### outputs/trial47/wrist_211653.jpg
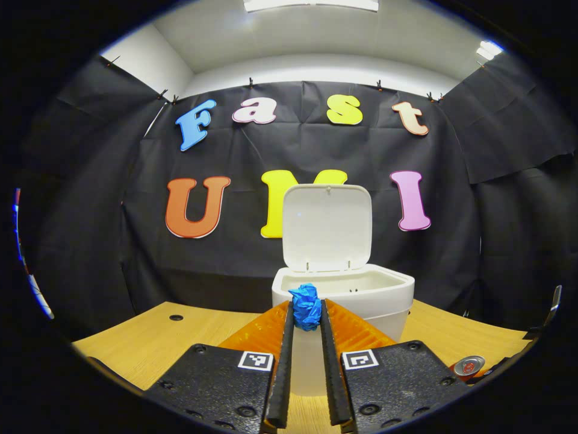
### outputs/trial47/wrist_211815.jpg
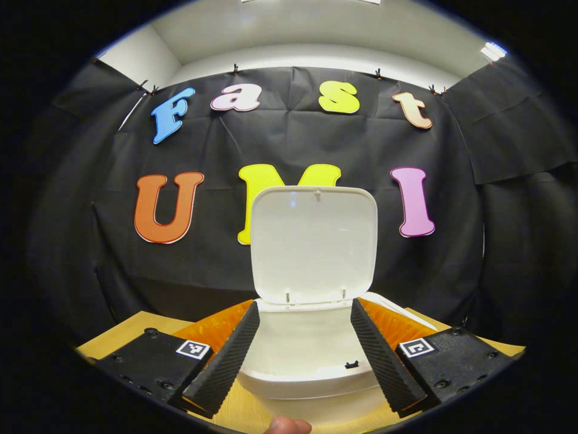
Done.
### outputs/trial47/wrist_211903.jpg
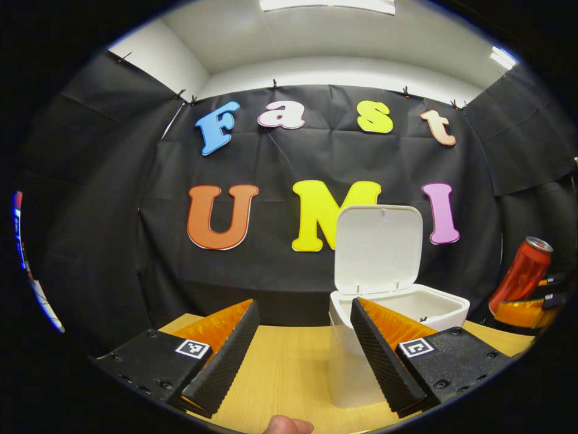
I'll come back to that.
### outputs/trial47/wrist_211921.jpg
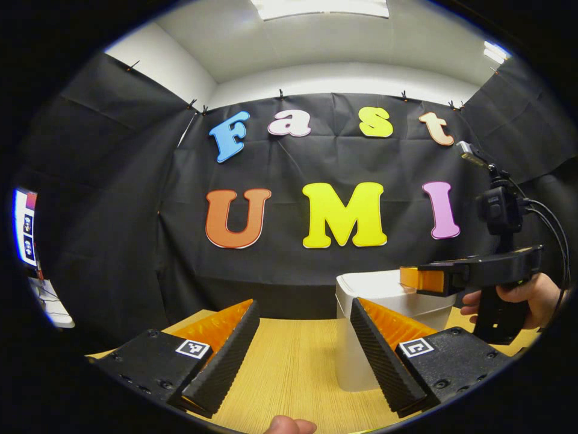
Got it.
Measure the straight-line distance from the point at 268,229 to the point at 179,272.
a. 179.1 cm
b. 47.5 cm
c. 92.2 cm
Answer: b. 47.5 cm
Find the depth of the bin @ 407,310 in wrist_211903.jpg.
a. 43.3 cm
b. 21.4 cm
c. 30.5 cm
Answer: c. 30.5 cm
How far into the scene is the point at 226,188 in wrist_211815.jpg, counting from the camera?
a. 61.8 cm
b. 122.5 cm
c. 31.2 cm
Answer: a. 61.8 cm
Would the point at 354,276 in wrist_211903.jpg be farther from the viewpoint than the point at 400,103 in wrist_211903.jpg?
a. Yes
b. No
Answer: b. No
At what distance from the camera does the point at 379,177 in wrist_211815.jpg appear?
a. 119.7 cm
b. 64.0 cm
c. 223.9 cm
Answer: b. 64.0 cm
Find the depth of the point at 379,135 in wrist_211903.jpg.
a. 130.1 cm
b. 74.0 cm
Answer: b. 74.0 cm
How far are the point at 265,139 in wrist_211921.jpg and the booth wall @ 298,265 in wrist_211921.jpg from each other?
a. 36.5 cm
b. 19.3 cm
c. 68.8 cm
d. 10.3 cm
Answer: c. 68.8 cm
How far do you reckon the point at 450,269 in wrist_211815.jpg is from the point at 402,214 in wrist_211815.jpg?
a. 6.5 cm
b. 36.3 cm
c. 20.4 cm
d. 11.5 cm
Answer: b. 36.3 cm
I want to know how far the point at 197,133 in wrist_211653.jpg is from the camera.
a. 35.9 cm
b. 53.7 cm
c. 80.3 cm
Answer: c. 80.3 cm
